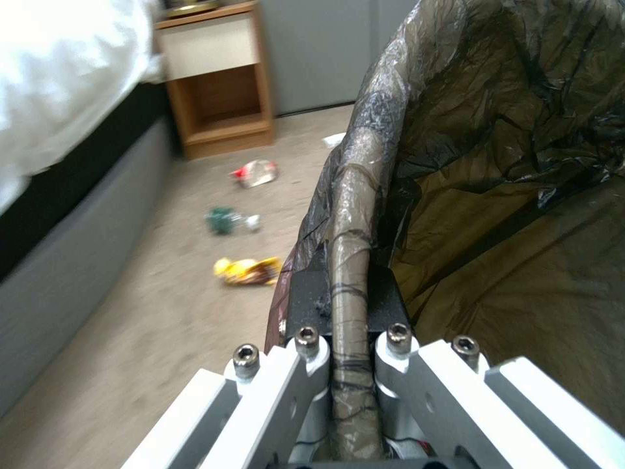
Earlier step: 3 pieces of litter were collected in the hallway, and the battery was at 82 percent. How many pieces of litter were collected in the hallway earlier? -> 3 pieces
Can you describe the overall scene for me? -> The gripper is holding the rim of a bin lined with dark, thin plastic. Beside it, a few colorful pieces of litter lie on a beige floor. A bed with white bedding and a small wooden nightstand are in the background.
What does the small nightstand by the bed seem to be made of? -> Wood or a wood-look board
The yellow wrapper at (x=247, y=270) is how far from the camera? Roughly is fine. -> 808 mm
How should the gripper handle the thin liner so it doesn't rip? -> Grip it gently and avoid tugging.
